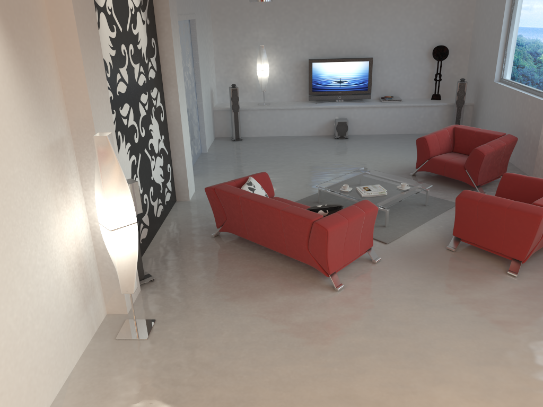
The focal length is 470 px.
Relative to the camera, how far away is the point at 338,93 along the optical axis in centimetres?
1026

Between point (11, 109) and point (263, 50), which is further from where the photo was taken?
point (263, 50)

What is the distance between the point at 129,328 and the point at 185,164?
3.08 meters

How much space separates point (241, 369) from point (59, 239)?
5.63ft

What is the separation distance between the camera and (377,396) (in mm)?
3391

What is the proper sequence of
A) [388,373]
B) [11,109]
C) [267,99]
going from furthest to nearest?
[267,99] → [388,373] → [11,109]

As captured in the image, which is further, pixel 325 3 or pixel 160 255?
pixel 325 3

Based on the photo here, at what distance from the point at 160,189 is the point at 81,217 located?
2.30m

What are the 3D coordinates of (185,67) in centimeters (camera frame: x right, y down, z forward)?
(-147, -233, 803)

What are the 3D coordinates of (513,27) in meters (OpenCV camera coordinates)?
(4.26, -3.11, 8.28)

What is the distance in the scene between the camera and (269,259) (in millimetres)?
5274

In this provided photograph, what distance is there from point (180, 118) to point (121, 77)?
1701mm

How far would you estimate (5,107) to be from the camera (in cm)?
291

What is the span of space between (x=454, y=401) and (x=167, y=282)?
2.91 m

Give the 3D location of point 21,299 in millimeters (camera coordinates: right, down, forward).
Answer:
(-1628, 623, 3062)

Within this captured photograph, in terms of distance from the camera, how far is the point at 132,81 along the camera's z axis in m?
5.18

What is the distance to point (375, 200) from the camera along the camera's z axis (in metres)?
6.01

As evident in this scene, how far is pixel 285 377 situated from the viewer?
3.59 m

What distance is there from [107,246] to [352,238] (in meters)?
2.37

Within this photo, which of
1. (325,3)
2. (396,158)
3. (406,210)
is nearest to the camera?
(406,210)

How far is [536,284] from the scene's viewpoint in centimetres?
465

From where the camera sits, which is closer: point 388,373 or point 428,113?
point 388,373

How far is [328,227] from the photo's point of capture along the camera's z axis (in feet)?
14.4
